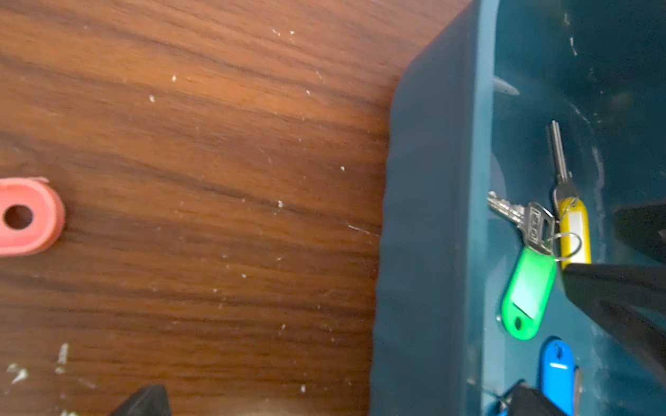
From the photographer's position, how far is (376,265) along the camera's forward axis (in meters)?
0.15

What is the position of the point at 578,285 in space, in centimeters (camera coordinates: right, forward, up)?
(9.6, 14.2, -2.8)

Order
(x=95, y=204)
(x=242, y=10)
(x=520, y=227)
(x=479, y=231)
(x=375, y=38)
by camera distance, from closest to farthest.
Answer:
(x=479, y=231)
(x=95, y=204)
(x=242, y=10)
(x=375, y=38)
(x=520, y=227)

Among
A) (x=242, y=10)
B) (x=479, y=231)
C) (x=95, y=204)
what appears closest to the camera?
(x=479, y=231)

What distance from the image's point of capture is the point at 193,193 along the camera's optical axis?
0.395ft

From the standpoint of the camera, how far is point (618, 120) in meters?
0.19

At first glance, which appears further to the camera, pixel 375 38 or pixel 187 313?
pixel 375 38

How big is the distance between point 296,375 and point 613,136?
0.659ft

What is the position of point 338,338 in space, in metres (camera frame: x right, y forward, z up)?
(0.002, 0.139, -0.046)

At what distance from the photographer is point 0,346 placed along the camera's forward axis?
0.10 meters

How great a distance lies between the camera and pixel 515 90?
18.1 cm

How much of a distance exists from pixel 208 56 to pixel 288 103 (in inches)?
1.28

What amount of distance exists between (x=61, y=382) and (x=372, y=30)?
0.530 feet

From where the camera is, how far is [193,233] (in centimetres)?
12.0

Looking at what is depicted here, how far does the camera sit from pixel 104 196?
0.360ft

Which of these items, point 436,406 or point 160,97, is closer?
point 436,406

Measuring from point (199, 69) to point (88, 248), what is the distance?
0.214ft

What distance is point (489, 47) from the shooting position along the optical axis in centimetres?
9.1

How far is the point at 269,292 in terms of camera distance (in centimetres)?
12.9

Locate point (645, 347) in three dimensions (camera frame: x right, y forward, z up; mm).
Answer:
(107, 126, -44)

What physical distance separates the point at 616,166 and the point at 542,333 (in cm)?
9.6

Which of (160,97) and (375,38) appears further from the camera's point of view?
(375,38)
